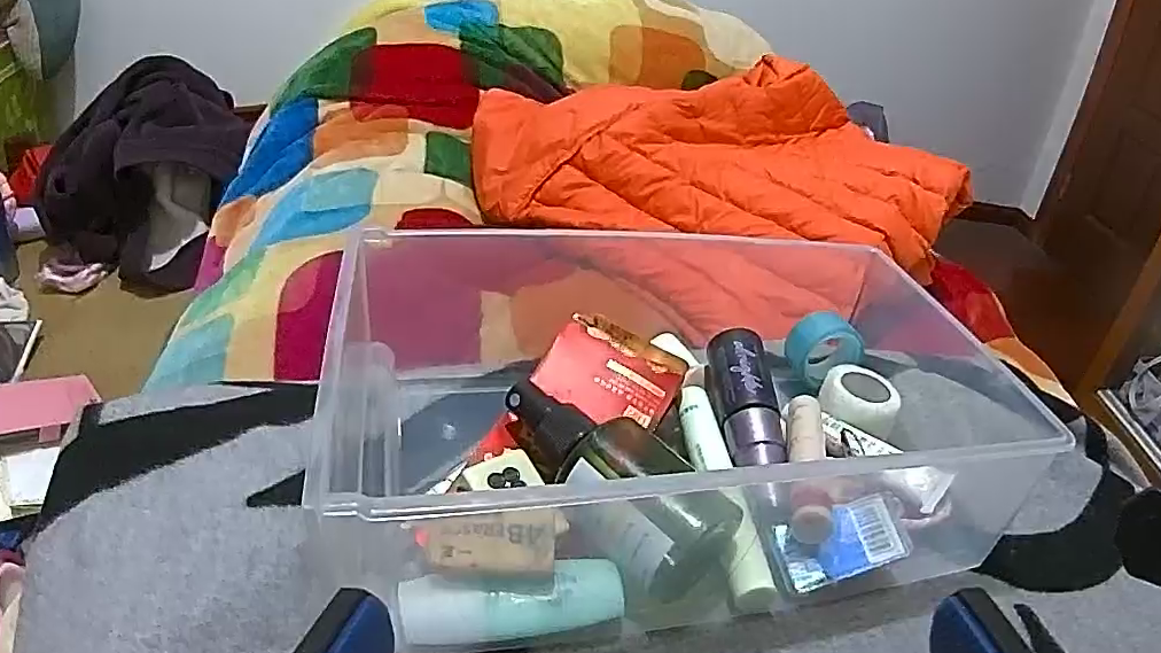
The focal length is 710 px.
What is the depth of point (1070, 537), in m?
0.304
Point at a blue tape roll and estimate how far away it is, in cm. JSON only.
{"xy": [825, 346], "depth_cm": 34.9}
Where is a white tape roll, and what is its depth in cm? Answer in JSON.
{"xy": [858, 397], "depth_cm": 33.0}
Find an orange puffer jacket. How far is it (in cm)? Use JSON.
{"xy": [722, 164], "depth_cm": 63.1}
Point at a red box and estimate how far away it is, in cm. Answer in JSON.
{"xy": [610, 371], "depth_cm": 28.7}
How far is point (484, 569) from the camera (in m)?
0.180
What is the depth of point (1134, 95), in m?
1.774
